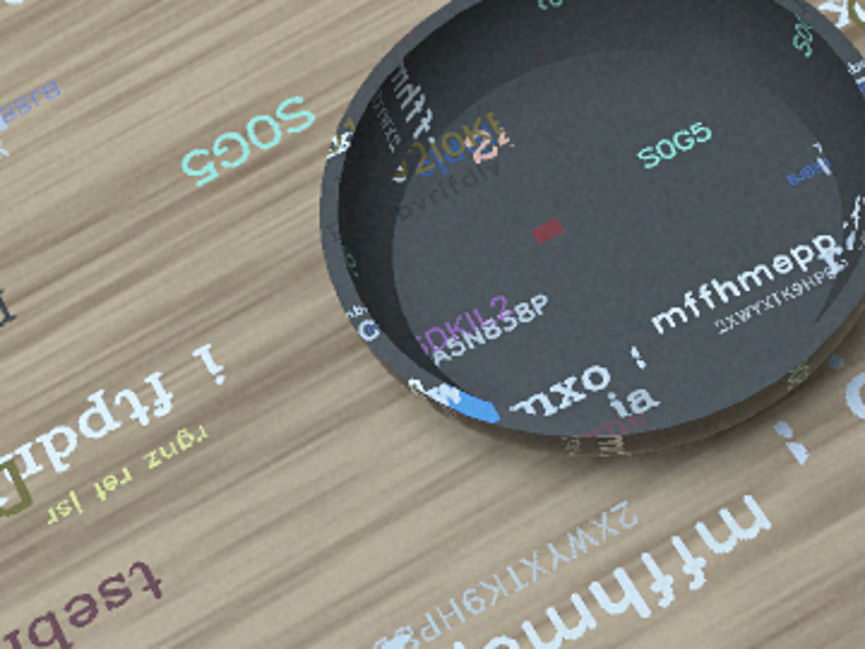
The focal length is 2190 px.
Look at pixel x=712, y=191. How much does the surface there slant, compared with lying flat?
0°.

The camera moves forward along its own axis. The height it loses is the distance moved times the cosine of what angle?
32°.

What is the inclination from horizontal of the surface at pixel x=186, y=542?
0°.

